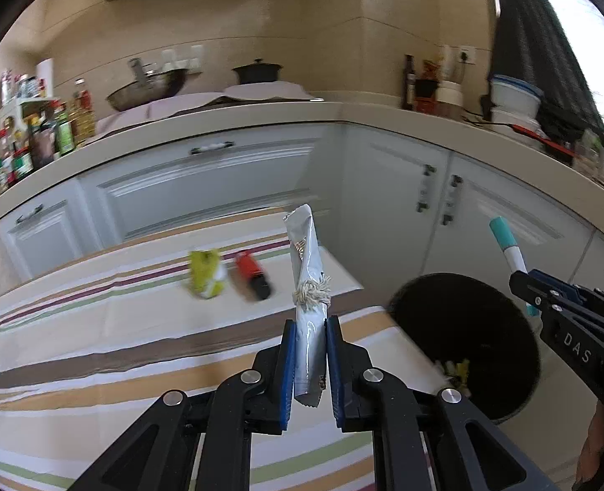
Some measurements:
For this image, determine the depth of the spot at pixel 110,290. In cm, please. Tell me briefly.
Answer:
The camera is separated from the spot at pixel 110,290 by 26.6cm.
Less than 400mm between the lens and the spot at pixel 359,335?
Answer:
Yes
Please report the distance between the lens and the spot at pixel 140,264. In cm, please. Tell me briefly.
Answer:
From the viewpoint of this photo, the spot at pixel 140,264 is 31.4cm away.
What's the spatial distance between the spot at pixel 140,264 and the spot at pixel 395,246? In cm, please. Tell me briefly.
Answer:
From the spot at pixel 140,264 to the spot at pixel 395,246 it is 63.0cm.
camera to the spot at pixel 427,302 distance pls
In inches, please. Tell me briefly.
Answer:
The z-distance from the camera to the spot at pixel 427,302 is 15.4in.
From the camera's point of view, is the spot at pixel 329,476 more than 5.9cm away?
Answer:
Yes
